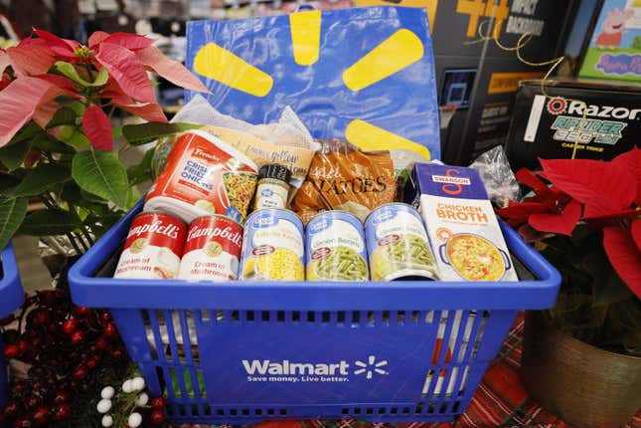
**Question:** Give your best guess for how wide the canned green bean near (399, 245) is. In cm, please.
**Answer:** 7.7 cm.

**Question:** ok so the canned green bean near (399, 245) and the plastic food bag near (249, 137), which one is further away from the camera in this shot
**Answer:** The plastic food bag.

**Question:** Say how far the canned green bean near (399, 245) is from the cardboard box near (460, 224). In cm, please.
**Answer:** 9.0 cm.

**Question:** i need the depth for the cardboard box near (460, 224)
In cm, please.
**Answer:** 49.1 cm.

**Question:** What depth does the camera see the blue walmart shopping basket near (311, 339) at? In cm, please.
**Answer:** 43.8 cm.

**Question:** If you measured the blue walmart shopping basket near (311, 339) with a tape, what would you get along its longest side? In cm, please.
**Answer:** 45.4 cm.

